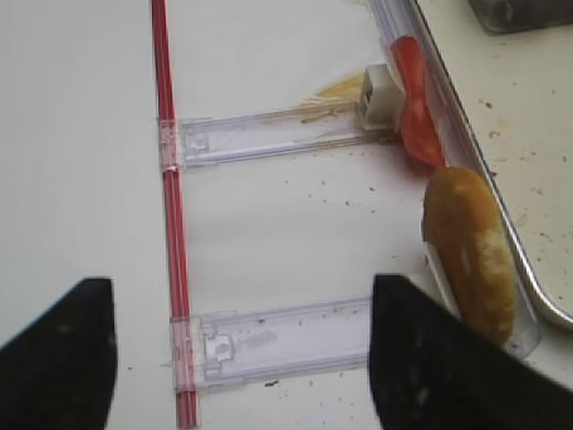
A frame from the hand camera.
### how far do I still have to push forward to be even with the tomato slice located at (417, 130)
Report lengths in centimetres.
22.0

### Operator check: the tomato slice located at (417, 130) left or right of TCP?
right

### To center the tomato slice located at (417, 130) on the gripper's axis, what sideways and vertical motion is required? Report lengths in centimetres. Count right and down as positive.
[9.9, 2.9]

